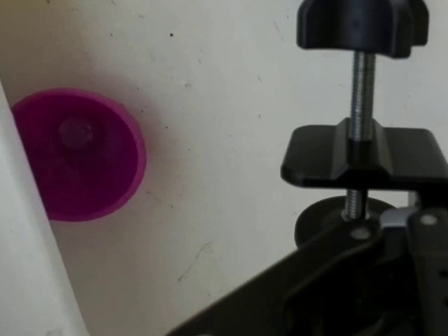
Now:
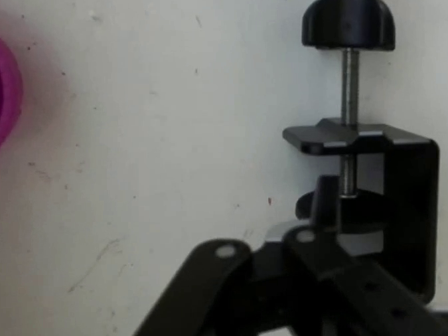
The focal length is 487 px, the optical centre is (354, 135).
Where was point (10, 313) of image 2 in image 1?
[141, 296]
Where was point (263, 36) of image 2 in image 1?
[307, 85]
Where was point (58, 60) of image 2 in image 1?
[162, 117]
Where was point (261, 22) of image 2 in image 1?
[305, 75]
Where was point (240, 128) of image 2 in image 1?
hidden
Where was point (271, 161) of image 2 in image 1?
hidden
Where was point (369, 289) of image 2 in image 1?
on the gripper
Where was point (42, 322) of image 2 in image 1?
[162, 302]
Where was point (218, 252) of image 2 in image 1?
on the gripper
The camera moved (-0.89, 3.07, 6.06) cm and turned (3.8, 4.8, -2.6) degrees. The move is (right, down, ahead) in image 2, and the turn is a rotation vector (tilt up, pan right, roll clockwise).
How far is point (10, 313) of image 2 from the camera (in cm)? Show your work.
Same point in image 1: (141, 296)
Lens distortion: small
With the camera's turn undone = (141, 296) rotated by (-3.8, -4.8, 2.6) degrees = (76, 329)
Disparity in x = 76 - 10 = 66 px
Pixels from centre = 76 - 354 = -278 px
Depth = (focal length * move right - pixels from centre * move ahead) / disparity = (487 * (-0.89) - (-278) * 6.06) / 66 = (-433.43 - (-1684.68)) / 66 = 1251.25 / 66 = 19.0 cm
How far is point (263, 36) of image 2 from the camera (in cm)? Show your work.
Same point in image 1: (307, 85)
Lens distortion: small
With the camera's turn undone = (307, 85) rotated by (-3.8, -4.8, 2.6) degrees = (267, 114)
Disparity in y = 114 - 36 = 78 px
Pixels from centre = 114 - 135 = -21 px
Depth = (focal length * move down - pixels from centre * move ahead) / disparity = (487 * 3.07 - (-21) * 6.06) / 78 = (1495.09 - (-127.26)) / 78 = 1622.35 / 78 = 20.8 cm
